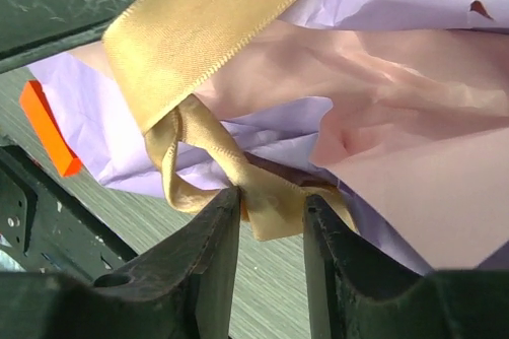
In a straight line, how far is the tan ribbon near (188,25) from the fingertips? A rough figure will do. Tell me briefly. The gap between the jaw tips and the tan ribbon near (188,25) is about 6 centimeters.
